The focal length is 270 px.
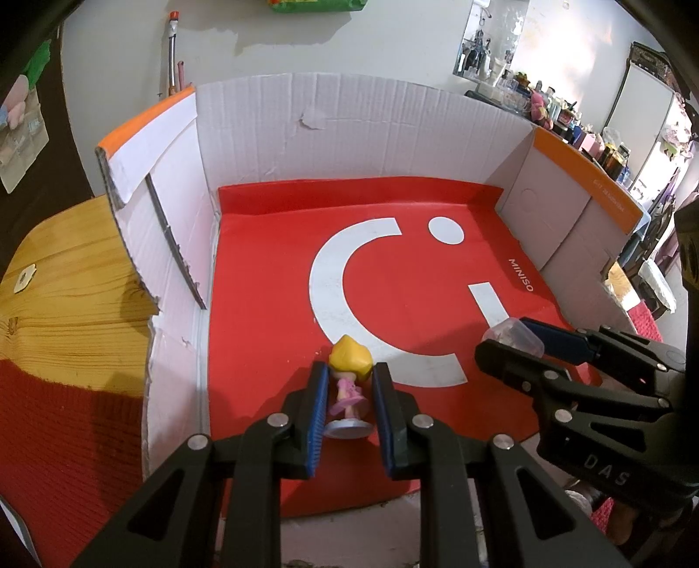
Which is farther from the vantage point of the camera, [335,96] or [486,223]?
[486,223]

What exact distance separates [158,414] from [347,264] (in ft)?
0.46

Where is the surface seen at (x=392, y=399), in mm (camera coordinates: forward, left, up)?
(93, -16, -36)

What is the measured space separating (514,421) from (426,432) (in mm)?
88

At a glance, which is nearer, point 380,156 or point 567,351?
point 567,351

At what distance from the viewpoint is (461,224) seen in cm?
21.7

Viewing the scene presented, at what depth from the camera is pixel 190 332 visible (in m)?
0.12

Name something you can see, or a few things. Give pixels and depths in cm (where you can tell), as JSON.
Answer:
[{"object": "cardboard box", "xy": [350, 127], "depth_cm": 16.0}, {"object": "cluttered shelf", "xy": [568, 118]}, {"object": "wooden table", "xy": [66, 297]}, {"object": "case", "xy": [513, 339]}, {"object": "red cloth", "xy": [66, 437]}, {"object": "small doll figurine", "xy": [348, 385], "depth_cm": 11.1}]

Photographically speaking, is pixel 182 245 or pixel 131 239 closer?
pixel 131 239

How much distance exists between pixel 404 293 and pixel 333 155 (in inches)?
4.41

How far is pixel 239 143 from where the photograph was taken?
14.6cm

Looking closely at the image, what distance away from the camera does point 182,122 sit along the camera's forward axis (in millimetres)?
96

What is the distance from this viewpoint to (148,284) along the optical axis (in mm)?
81

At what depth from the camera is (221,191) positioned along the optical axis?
0.550ft

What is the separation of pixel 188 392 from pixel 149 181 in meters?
0.09

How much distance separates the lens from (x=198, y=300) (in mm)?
138

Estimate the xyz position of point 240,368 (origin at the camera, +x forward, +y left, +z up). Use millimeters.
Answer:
(126, 56, -34)

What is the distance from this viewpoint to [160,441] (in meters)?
0.07
